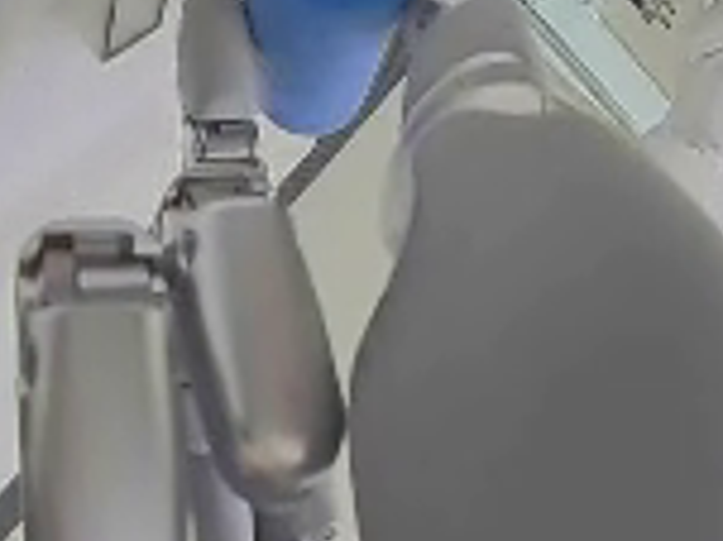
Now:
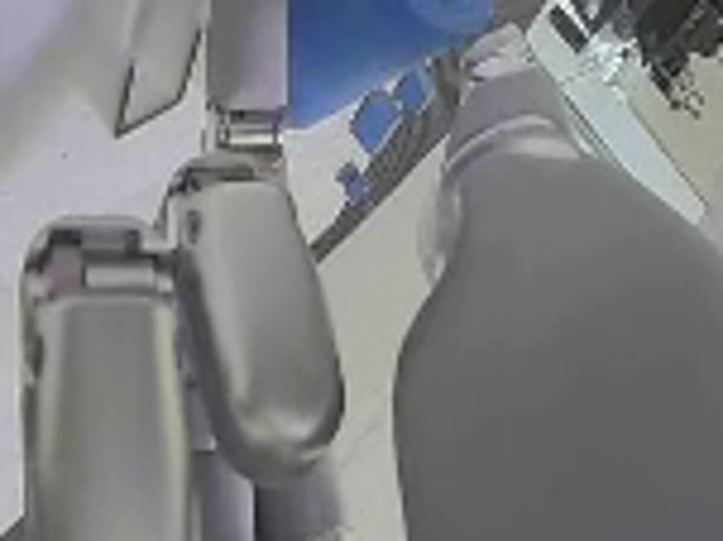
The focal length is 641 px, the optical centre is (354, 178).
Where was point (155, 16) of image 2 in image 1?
out of view
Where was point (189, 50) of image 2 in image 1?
out of view
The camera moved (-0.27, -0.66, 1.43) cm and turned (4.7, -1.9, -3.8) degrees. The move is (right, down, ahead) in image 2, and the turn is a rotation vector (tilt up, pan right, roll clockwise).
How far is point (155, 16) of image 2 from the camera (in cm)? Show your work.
In image 1: out of view, so can't triangulate
Depth ≈ 10.6 cm
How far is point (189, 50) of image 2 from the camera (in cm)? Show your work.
In image 1: out of view, so can't triangulate
Depth ≈ 12.2 cm
